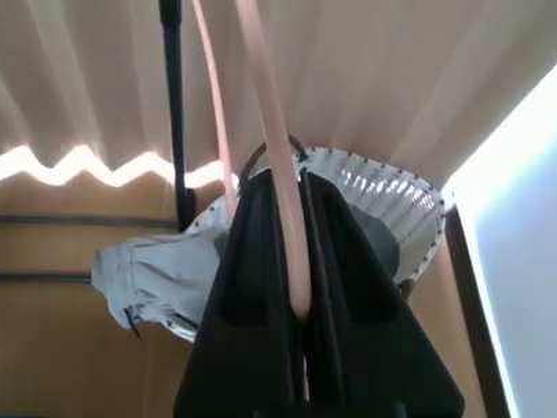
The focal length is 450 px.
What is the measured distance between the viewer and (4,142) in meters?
1.154

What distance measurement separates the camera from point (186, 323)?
67.7cm

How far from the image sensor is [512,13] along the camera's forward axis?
88.5cm

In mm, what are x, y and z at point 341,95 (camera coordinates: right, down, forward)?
(153, -277, 1100)

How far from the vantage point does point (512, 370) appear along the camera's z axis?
108.9cm

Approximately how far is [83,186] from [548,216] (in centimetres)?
113.8

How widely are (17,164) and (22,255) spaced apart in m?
0.269

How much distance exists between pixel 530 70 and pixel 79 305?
115.0 centimetres

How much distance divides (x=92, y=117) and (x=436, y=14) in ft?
2.699

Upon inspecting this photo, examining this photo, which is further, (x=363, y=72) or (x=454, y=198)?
(x=454, y=198)

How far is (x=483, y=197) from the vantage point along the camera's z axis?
118.4 centimetres

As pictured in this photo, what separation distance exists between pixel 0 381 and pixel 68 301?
0.218m

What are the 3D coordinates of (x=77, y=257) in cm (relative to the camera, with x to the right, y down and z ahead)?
(-51.4, 12.5, 112.7)

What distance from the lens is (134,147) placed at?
4.077ft

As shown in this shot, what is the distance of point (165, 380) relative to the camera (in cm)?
104.6

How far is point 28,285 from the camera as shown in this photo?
107.6cm

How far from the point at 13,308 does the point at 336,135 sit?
0.924m

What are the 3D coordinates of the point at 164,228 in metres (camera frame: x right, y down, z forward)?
(-0.306, 0.053, 1.193)

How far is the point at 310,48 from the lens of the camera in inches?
38.16

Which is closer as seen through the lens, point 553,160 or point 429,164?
point 553,160

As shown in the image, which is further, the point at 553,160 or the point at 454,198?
the point at 454,198
